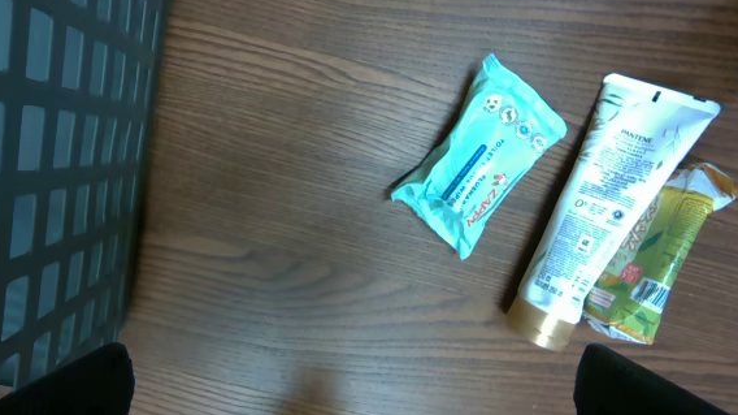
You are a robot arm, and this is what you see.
Is the white tube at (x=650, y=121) leftwards compared to the claw? (yes/no)
=> no
How far into the scene is the green tea packet at (x=626, y=301), counting from the camera?
=> 0.302 meters
Should the end effector go left or right so it's aligned with the teal wipes pack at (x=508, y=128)?
=> right
If you want to line up with the green tea packet at (x=626, y=301), is it a left or a right move?
=> right
What is the distance between the camera and the teal wipes pack?
=> 0.304 meters
